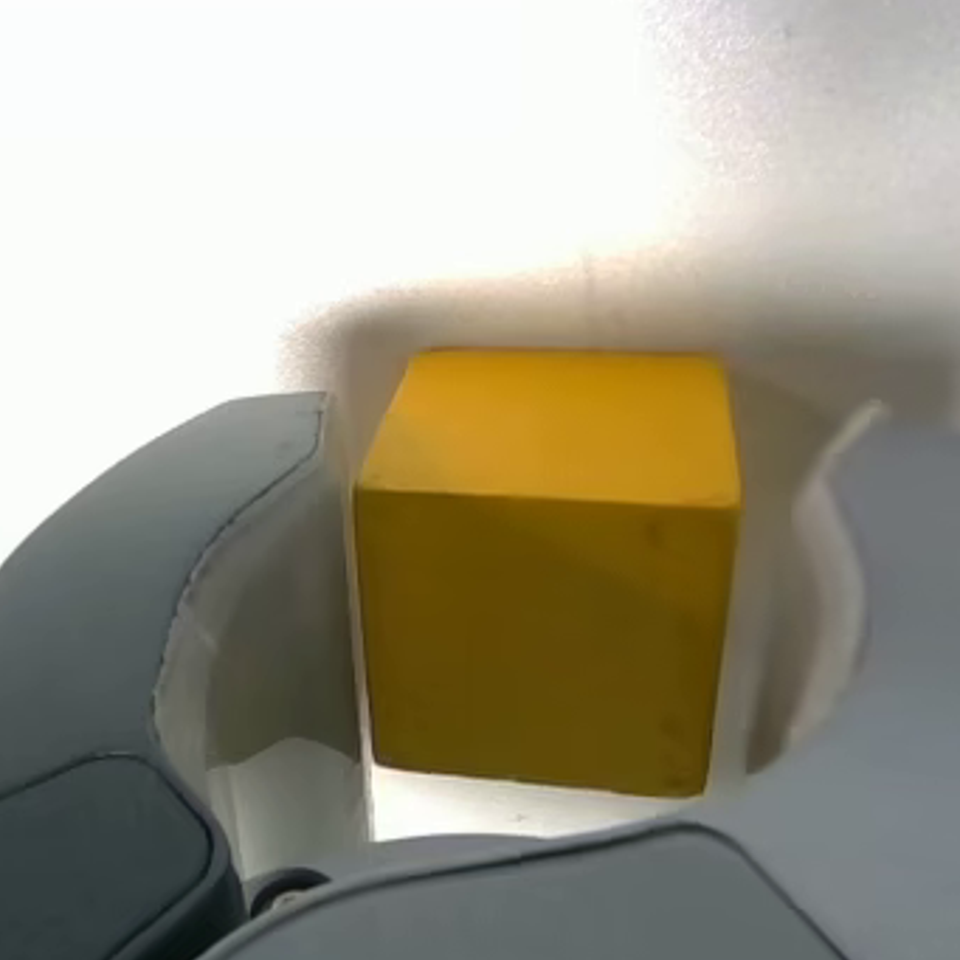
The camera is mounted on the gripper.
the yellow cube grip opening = 39mm
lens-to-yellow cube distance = 113mm
